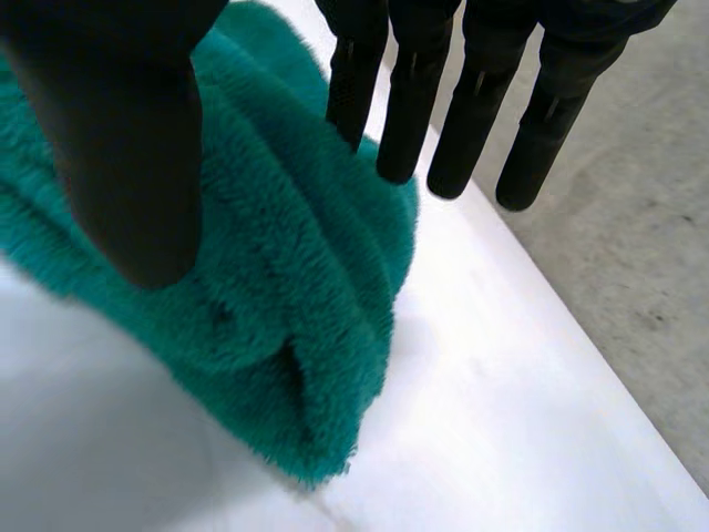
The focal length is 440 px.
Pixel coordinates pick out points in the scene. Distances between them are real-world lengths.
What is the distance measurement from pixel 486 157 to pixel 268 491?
61.8 cm

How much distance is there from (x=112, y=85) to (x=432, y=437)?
0.629 ft

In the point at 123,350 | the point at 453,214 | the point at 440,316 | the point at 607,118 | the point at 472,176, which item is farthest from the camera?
the point at 472,176

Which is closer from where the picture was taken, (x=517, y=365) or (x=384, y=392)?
(x=384, y=392)

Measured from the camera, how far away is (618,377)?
20.67 inches

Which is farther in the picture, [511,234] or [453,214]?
[511,234]

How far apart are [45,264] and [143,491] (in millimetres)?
70

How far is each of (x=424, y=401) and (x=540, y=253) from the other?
45.0 centimetres

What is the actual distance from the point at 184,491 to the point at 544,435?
24.2cm

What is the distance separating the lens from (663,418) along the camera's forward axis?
495 millimetres

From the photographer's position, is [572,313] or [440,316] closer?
[440,316]

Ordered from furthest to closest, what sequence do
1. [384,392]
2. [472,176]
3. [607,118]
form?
[472,176], [607,118], [384,392]

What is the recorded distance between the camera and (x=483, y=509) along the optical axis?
19.4 cm

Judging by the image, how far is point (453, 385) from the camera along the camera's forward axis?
24.2cm

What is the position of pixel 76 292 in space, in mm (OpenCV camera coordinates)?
(-82, 9, 130)

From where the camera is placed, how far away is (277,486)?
13.6 cm

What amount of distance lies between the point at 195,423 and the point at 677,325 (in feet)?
1.820

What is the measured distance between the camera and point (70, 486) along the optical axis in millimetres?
101

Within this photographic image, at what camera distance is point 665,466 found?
425 mm

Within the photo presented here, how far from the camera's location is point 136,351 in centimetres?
13.3

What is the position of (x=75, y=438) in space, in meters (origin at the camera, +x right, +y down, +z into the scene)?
(-0.068, 0.044, 0.108)

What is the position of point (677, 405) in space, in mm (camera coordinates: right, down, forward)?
(369, 161, 488)

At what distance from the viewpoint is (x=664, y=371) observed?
49.7 centimetres
